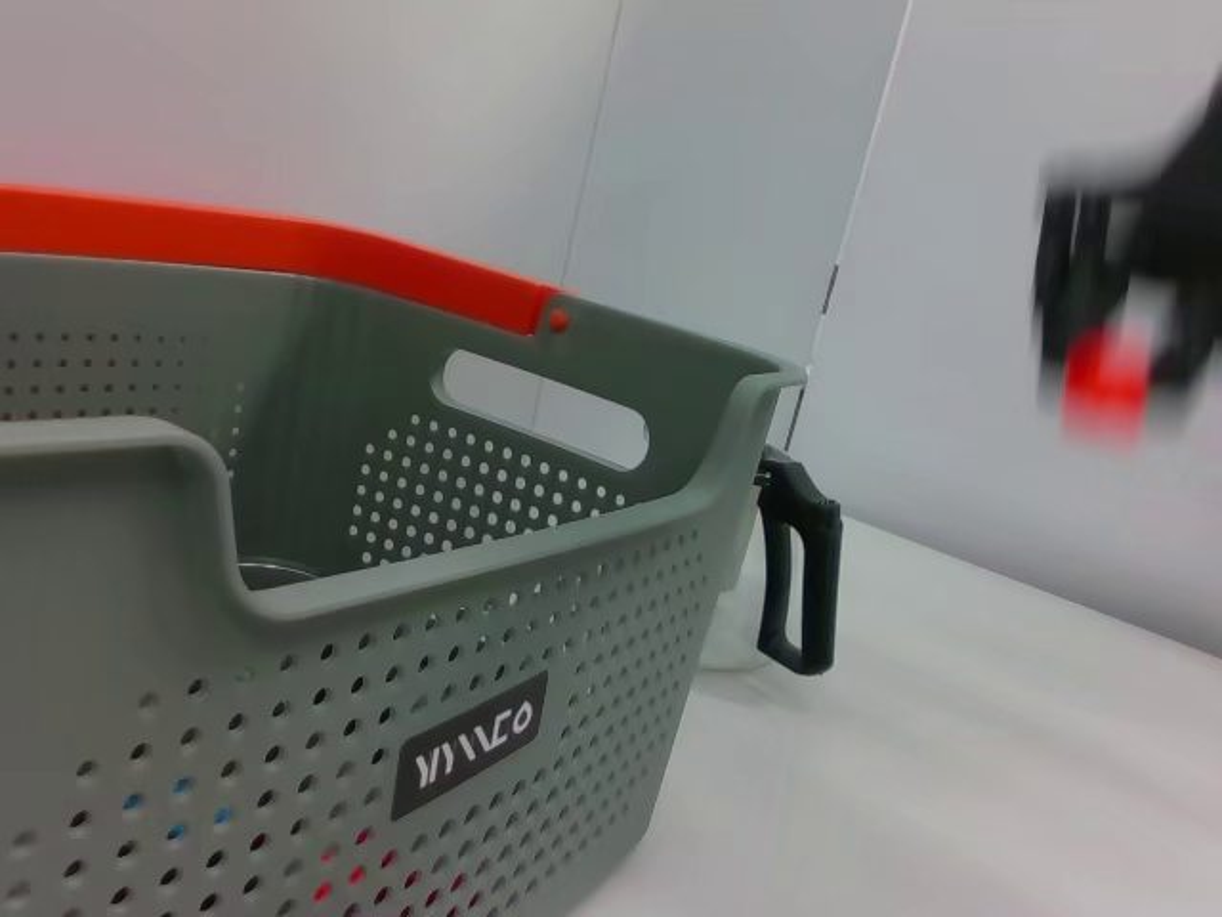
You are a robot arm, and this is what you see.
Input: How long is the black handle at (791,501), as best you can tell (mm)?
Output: 110 mm
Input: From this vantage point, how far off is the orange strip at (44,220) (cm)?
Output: 42.3 cm
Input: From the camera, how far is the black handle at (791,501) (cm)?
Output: 59.4 cm
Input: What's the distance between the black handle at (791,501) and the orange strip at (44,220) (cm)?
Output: 35.9 cm
